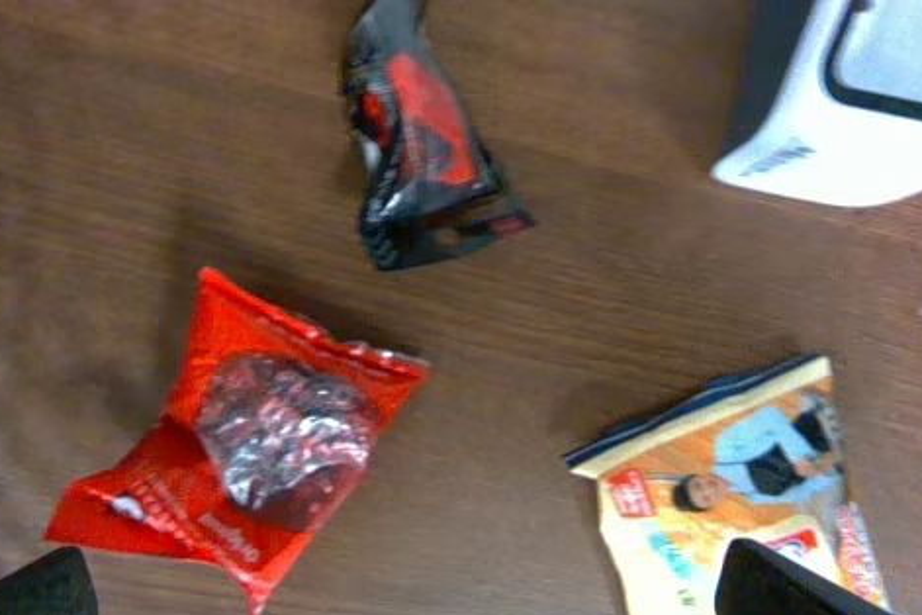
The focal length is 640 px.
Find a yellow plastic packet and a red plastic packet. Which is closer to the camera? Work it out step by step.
Yellow plastic packet: pixel (715, 473), depth ≈ 30.9 cm
Red plastic packet: pixel (159, 508), depth ≈ 26.4 cm
Depths: 26.4 < 30.9
Closer: red plastic packet
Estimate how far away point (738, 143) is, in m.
0.286
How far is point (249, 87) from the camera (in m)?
0.297
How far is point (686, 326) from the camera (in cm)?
31.9
